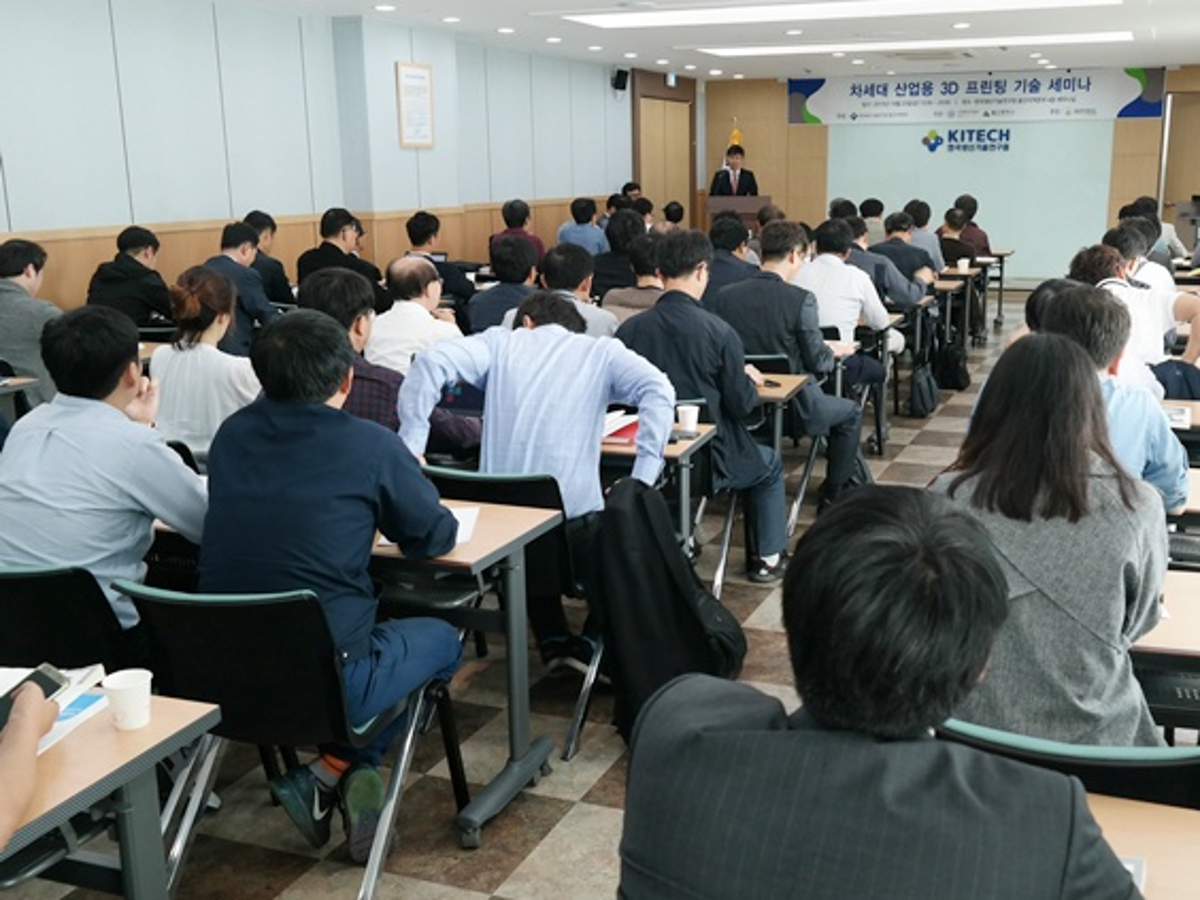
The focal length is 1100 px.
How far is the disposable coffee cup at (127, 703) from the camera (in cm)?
182.7
